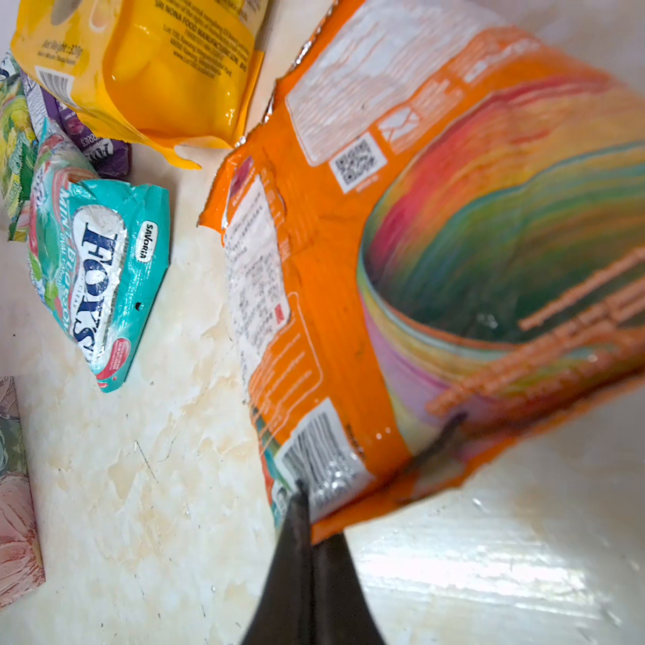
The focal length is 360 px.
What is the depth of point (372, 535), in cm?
14.2
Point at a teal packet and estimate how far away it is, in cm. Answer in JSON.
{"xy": [101, 222], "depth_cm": 21.0}
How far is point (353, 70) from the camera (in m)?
0.119
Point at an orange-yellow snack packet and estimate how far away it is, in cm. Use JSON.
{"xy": [151, 65], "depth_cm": 14.6}
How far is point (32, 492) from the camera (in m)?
0.373
